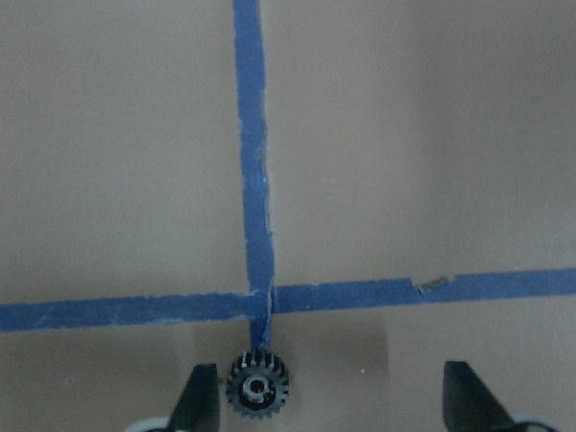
Estimate the distance that separates the surface at x=562, y=4 and the surface at x=234, y=351. Reply in plain English. -> Taking depth into account, the surface at x=562, y=4 and the surface at x=234, y=351 are 17.3cm apart.
How far from the camera would you say the surface at x=80, y=295 is? Reply in plain English. -> Relative to the camera, the surface at x=80, y=295 sits at a depth of 16.0cm.
So how far away from us is the surface at x=27, y=171 in this picture? Reply in plain English. -> In camera coordinates, the surface at x=27, y=171 has a depth of 15.7cm.
What distance separates the surface at x=332, y=31 from the camera? Reply in plain English. -> From the lens, the surface at x=332, y=31 is about 15.6cm away.
Can you tell how far the surface at x=451, y=3 is from the camera? Reply in plain English. -> Looking through the camera, the surface at x=451, y=3 is about 15.7cm away.
How far does the camera sit from the surface at x=234, y=351? Reply in plain English. -> The camera sees the surface at x=234, y=351 at a depth of 16.2cm.
What's the distance from my viewpoint to the surface at x=562, y=4? Reply in plain English. -> The surface at x=562, y=4 appears at a camera distance of 15.8cm.
